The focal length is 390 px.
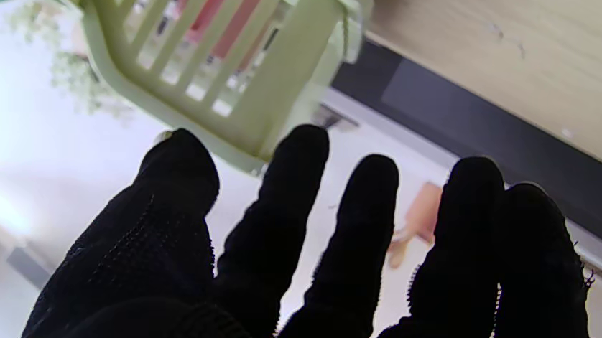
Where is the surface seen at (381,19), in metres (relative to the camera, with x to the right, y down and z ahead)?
(0.096, -0.181, 0.465)

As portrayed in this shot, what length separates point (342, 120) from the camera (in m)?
0.706

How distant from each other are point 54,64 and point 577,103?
34.97 inches

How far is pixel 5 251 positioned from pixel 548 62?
1.019 metres

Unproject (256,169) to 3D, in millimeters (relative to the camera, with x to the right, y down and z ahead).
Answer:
(-29, 0, 256)

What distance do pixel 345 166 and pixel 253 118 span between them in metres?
0.470

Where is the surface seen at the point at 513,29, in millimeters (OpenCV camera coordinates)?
(169, -111, 308)

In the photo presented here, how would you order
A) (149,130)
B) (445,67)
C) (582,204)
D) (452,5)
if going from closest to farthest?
(452,5) → (445,67) → (582,204) → (149,130)

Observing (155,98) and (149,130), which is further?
(149,130)

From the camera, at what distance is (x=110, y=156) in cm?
80.8

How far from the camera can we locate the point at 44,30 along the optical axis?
0.772 meters

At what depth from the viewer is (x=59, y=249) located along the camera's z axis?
0.825 metres

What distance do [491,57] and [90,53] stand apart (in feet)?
1.163

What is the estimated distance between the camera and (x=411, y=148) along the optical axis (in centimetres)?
66.7

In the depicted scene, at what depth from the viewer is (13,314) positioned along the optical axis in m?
0.828

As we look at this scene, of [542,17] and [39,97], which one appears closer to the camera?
[542,17]

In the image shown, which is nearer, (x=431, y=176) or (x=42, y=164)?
(x=431, y=176)

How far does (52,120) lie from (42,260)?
0.963ft

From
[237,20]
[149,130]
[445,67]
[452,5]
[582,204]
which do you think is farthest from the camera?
[149,130]

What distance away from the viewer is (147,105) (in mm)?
248

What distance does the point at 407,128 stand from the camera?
66.3 centimetres

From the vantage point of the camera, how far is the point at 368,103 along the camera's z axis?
68.6 cm

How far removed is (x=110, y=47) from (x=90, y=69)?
0.637 meters
